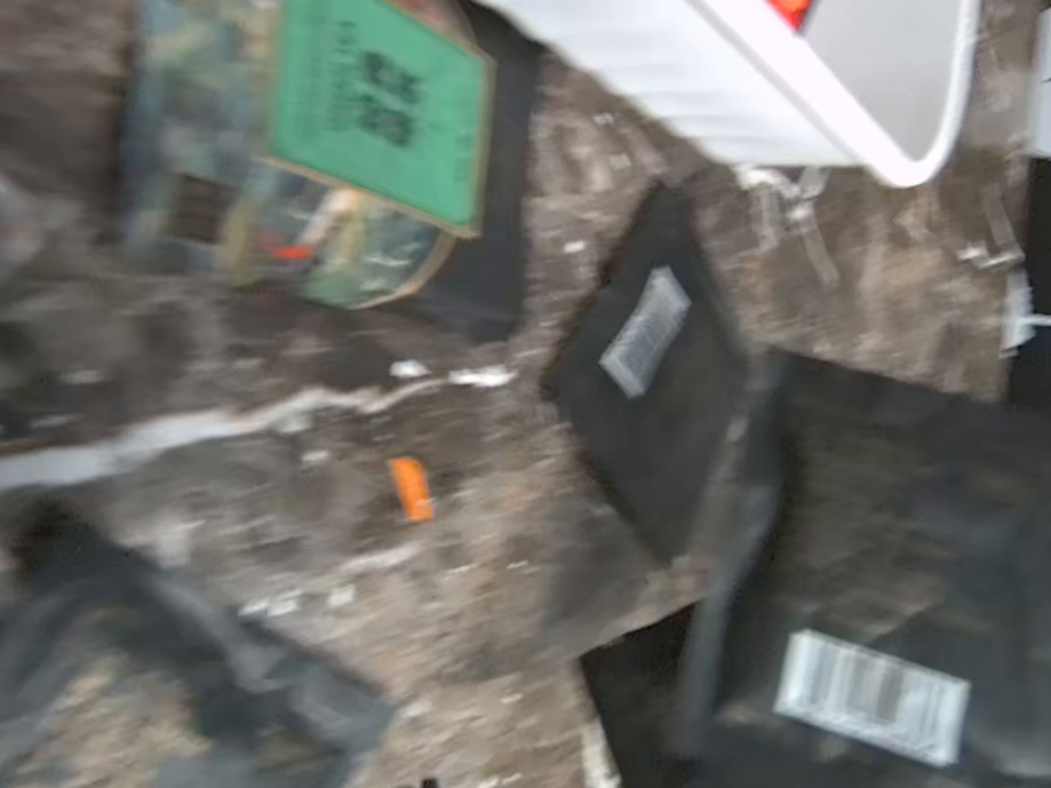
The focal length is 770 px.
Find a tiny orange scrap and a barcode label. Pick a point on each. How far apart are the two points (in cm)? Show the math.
Tiny orange scrap: at (405, 467), depth ≈ 16.7 cm
Barcode label: at (856, 691), depth ≈ 15.4 cm
Difference in the image plane ≈ 10.2 cm
Depth difference = 16.7 - 15.4 = 1.3 cm
Distance = √(difference in the image plane² + depth difference²) = √(10.2² + 1.3²) = 10.3 cm
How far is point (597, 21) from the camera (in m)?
0.159
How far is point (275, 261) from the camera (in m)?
0.133
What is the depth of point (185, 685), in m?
0.132
